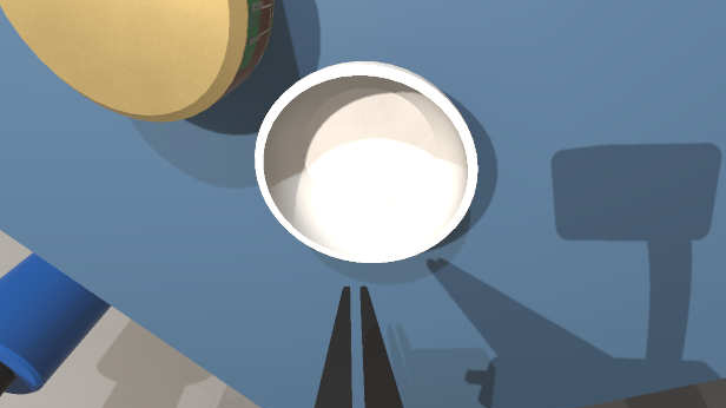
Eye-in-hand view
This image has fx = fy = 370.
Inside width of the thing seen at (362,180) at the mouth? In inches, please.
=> 3.1
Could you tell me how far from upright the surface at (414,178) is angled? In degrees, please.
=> 90
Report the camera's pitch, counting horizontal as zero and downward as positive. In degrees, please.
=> 56
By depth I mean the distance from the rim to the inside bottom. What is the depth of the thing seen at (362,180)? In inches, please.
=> 0.9
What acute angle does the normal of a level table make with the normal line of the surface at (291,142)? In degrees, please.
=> 47
